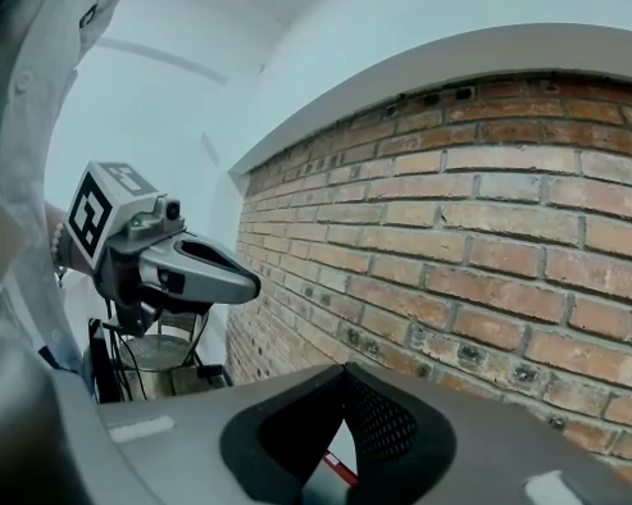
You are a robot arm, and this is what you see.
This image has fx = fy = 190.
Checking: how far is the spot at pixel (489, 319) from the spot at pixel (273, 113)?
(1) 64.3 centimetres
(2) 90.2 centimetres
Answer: 2
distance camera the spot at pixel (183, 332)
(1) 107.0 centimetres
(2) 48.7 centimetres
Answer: 1
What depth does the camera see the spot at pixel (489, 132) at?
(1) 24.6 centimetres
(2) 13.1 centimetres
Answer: 1
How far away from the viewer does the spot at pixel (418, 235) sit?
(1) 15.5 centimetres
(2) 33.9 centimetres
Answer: 2
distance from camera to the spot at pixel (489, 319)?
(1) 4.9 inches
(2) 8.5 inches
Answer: 2
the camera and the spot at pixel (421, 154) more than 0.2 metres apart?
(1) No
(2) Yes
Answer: 2
